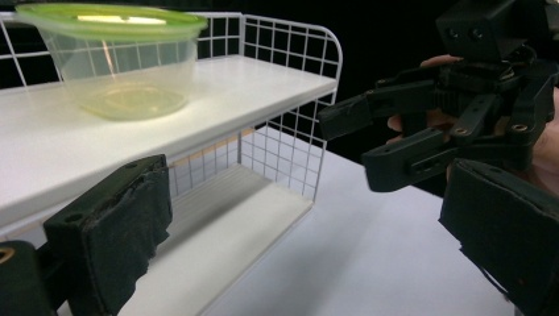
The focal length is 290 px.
- nearer of point (454, 245) and point (372, 169): Point (372, 169).
- distance point (344, 112) to point (54, 17): 0.189 m.
- estimated depth of point (182, 263): 0.317 m.
- depth to point (344, 112): 0.219 m.
- viewer distance to point (54, 17): 0.157 m.
- which farther point (295, 277) vs point (426, 95): Point (295, 277).
- est. distance point (295, 277) to point (426, 95): 0.241 m.
